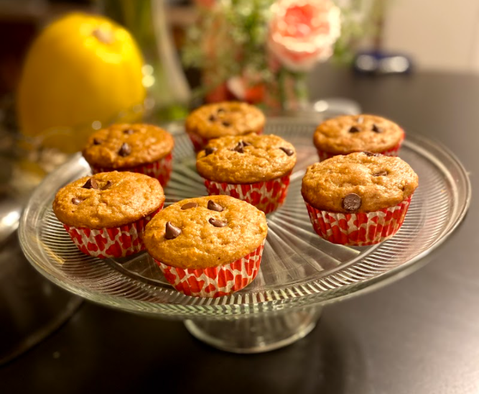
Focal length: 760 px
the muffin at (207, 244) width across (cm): 7.4
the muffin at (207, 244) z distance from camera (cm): 46.9
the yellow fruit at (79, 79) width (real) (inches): 5.1
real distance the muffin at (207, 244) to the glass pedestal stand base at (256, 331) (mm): 92
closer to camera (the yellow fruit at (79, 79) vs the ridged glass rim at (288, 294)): ridged glass rim
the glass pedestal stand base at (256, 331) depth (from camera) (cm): 52.8
